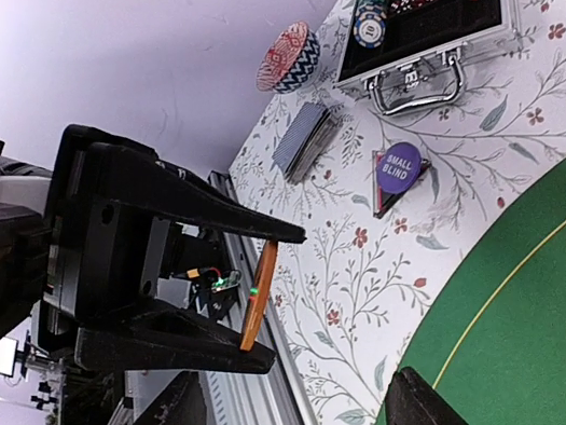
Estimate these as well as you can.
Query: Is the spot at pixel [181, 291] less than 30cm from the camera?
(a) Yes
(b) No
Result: b
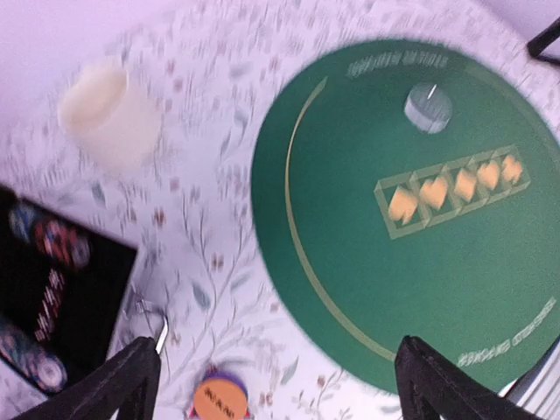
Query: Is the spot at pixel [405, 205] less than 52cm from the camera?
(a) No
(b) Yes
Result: b
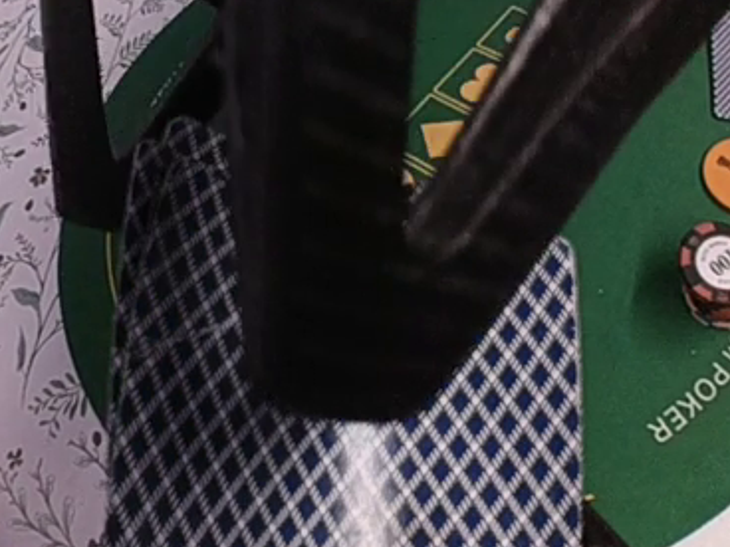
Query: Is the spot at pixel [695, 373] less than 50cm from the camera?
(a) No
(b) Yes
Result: b
